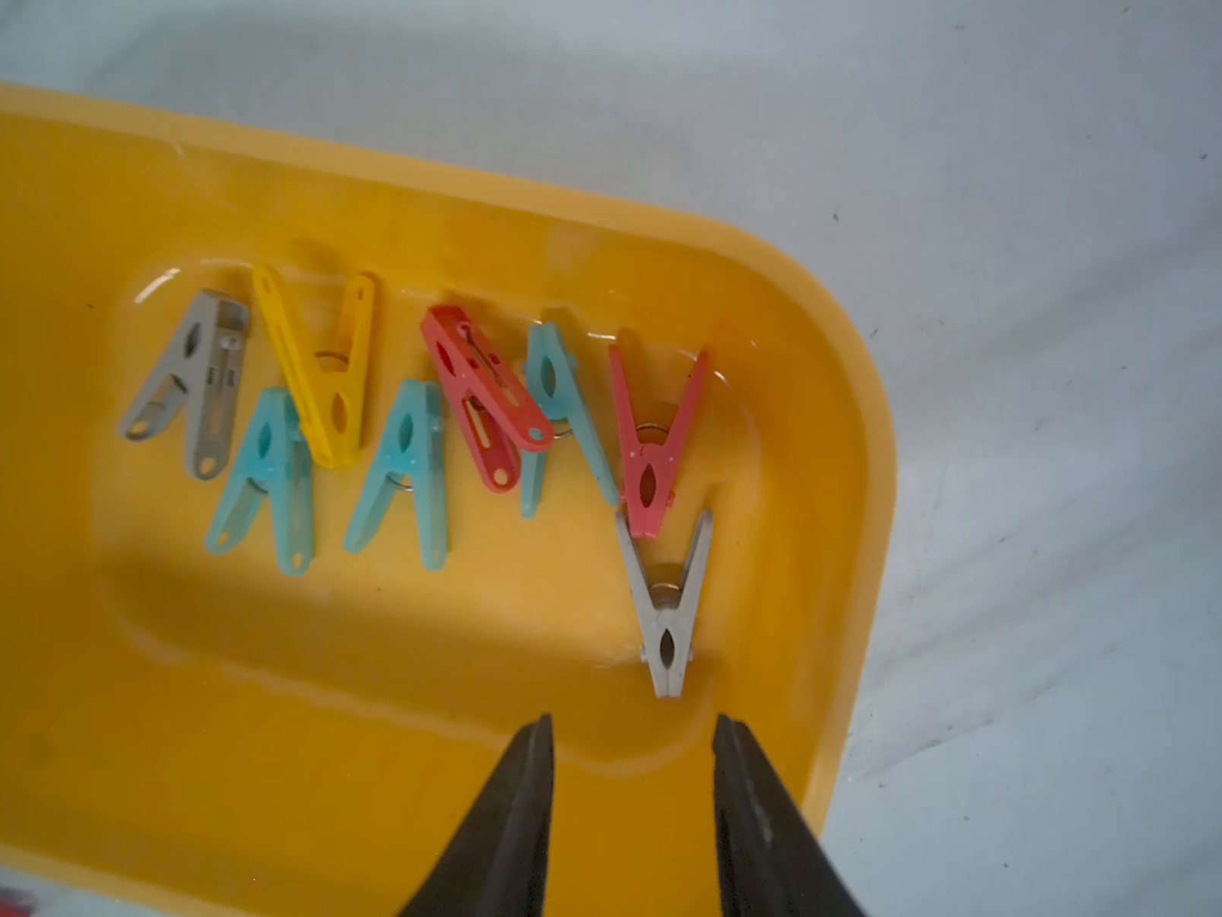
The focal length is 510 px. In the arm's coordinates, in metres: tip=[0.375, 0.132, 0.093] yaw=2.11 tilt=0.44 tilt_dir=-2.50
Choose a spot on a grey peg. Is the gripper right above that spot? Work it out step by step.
Grey peg: at (664, 620)
Going straight down, the gripper lands at: (650, 625)
Error right in the picture ~ 0.003 m
Error up in the picture ~ 0.002 m
Picture right, in the arm's axes = (cos(yaw), sin(yaw)) = (cos(2.11), sin(2.11)) = (-0.513, 0.858)
Picture up, in the arm's axes = (-sin(yaw), cos(yaw)) = (-0.858, -0.513)
Move = error right * picture right + error up * picture up = 0.003 * (-0.513, 0.858) + 0.002 * (-0.858, -0.513) = (-0.003, 0.002) m
Goal = tip + move = (0.375, 0.132) + (-0.003, 0.002) = (0.372, 0.134) m
Distance to move = sqrt((-0.003)**2 + 0.002**2) = 0.004 m
Lined up (within 0.02 m)? 0.004 < 0.02, so yes
